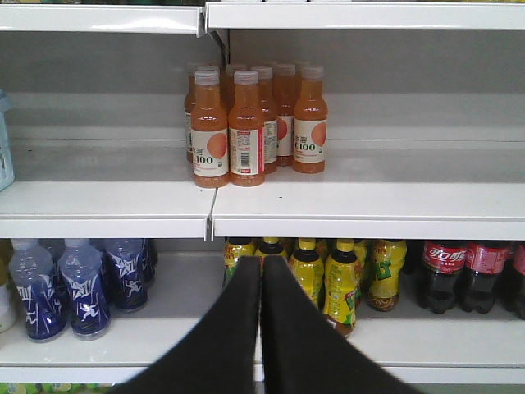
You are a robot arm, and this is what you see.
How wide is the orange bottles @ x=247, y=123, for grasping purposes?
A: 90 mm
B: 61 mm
B
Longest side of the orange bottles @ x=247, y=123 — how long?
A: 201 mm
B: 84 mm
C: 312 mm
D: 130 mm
A
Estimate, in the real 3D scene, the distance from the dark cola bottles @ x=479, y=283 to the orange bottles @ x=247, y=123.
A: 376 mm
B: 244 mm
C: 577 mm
C
